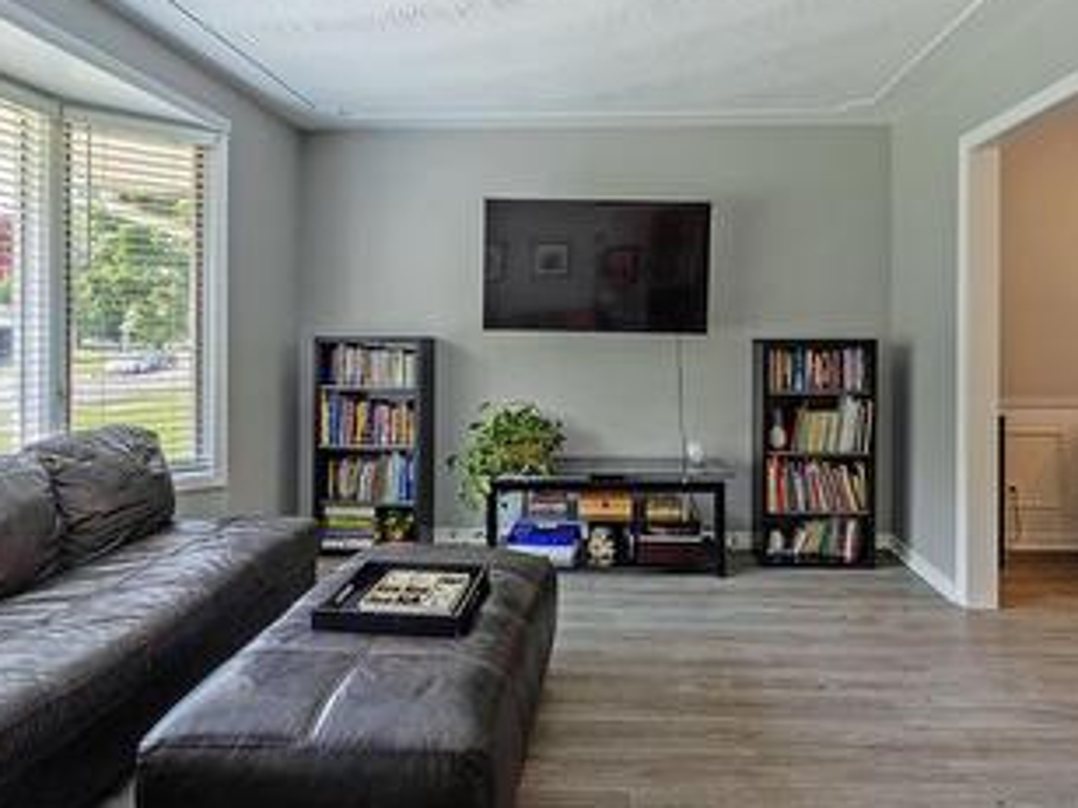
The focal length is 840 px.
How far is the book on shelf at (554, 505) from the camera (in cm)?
441.0
